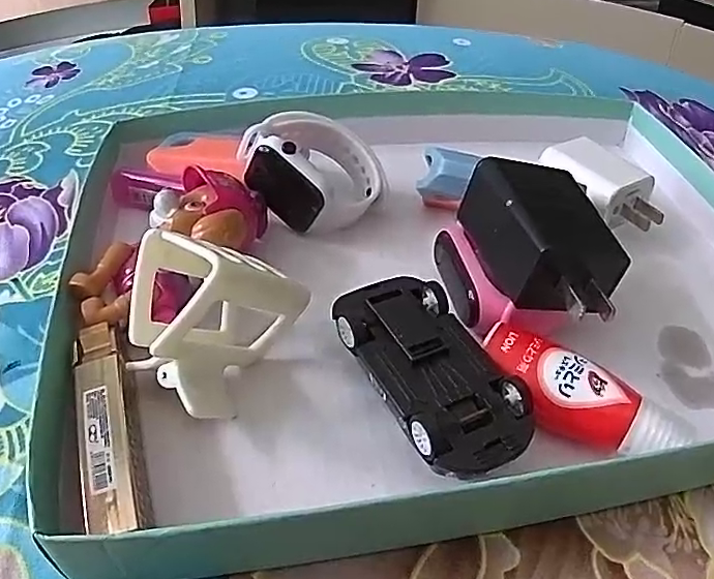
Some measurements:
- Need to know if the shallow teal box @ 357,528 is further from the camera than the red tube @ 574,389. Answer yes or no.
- no
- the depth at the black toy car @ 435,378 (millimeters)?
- 177 millimeters from the camera.
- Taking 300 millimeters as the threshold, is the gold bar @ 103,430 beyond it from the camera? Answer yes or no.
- no
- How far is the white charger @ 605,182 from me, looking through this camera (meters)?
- Close to 0.265 meters.
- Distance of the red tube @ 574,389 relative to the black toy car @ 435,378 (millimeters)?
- Roughly 44 millimeters.
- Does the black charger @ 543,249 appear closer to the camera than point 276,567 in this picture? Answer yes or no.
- no
